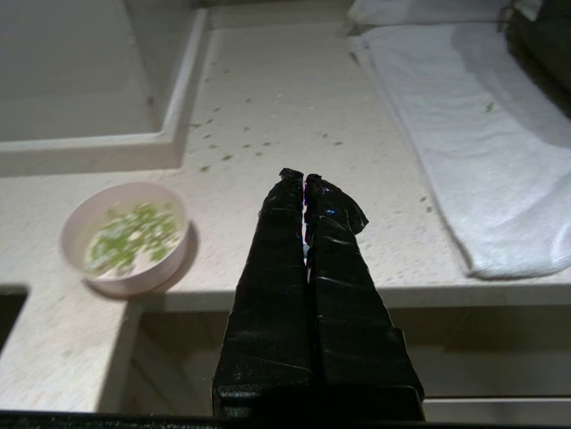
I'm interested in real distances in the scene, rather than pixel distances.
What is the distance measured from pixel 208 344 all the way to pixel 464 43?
23.67 inches

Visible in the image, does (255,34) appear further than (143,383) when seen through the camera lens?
Yes

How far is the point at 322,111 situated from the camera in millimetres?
546

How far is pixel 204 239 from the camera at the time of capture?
0.40 metres

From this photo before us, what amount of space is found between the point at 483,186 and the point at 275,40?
1.509 ft

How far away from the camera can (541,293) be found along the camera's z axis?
1.213 feet

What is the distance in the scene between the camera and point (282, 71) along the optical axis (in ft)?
2.06

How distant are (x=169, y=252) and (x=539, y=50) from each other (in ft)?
1.79

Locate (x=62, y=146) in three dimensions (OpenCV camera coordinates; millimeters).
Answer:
(-269, -82, 450)

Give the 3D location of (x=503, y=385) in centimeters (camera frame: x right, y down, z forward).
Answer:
(34.2, 26.9, 62.4)

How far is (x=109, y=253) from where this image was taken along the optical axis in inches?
14.27

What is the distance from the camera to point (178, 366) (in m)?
0.53

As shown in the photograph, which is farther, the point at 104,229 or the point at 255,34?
the point at 255,34

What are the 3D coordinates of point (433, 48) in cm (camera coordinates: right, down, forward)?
(23.4, -26.3, 63.2)

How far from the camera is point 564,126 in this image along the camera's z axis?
490 millimetres

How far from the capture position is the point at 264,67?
641mm

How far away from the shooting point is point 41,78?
39.9 cm

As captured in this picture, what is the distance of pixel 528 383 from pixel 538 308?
0.27 metres

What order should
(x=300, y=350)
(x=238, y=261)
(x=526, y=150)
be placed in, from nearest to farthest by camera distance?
1. (x=300, y=350)
2. (x=238, y=261)
3. (x=526, y=150)

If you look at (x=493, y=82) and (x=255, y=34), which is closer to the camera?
(x=493, y=82)

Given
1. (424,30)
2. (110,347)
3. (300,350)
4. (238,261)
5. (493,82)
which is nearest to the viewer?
(300,350)

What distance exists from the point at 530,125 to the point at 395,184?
0.20m

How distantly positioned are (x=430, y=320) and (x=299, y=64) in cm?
43.9
